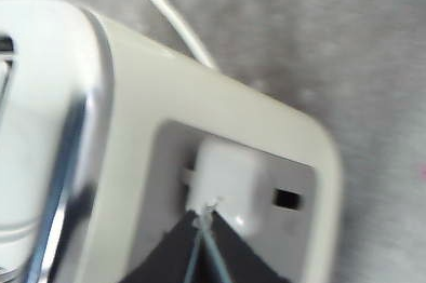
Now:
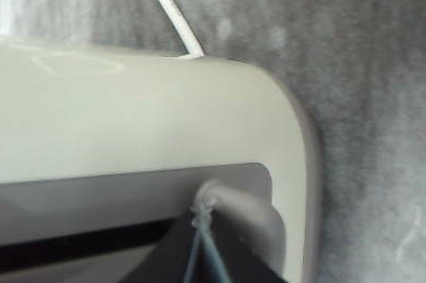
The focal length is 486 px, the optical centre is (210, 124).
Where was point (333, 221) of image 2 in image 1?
[343, 233]
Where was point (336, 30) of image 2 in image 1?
[355, 94]
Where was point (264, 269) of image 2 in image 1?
on the gripper
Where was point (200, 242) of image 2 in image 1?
on the gripper
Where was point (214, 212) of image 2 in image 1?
on the gripper
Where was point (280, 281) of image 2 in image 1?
on the gripper
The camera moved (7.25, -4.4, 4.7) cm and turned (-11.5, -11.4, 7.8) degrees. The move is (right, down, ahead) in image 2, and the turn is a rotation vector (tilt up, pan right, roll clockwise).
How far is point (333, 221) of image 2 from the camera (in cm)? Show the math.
In image 1: (343, 233)
Lens distortion: small
Without the rotation = (343, 233) rotated by (11.5, 11.4, -7.8) degrees = (458, 111)
Parallax in x = 458 − 333 = 125 px
Pixels from centre = 458 − 210 = 248 px
Depth = (focal length × move right − pixels from centre × move ahead) ÷ parallax = (486 × 7.25 − 248 × 4.7) ÷ 125 = (3523.5 − 1165.6) ÷ 125 = 2357.9 ÷ 125 = 18.9 cm
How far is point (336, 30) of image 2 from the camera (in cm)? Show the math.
In image 1: (355, 94)
Lens distortion: small
Without the rotation = (355, 94) rotated by (11.5, 11.4, -7.8) degrees = (463, -43)
Parallax in x = 463 − 336 = 127 px
Pixels from centre = 463 − 210 = 253 px
Depth = (focal length × move right − pixels from centre × move ahead) ÷ parallax = (486 × 7.25 − 253 × 4.7) ÷ 127 = (3523.5 − 1189.1) ÷ 127 = 2334.4 ÷ 127 = 18.4 cm
